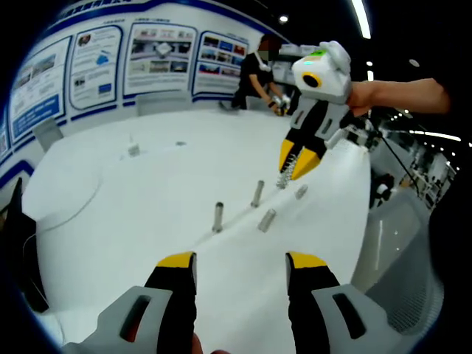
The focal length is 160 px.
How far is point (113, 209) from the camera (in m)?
0.226
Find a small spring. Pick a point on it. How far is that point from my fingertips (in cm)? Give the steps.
Where the fingertips would meet: at (242, 253), depth ≈ 11.6 cm
Small spring: at (285, 176), depth ≈ 21.2 cm
Forward = object depth - fingertip depth = 21.2 - 11.6 = 9.6 cm
Right of the fingertips ≈ 6.3 cm
Down from the fingertips ≈ -6.4 cm
Straight-line distance = sqrt(forward^2 + right^2 + down^2) = sqrt(9.6^2 + 6.3^2 + (-6.4)^2) = 13.1 cm
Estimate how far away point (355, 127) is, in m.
4.323
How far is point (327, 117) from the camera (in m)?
0.174
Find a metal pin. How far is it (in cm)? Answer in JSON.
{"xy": [264, 224], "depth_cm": 26.4}
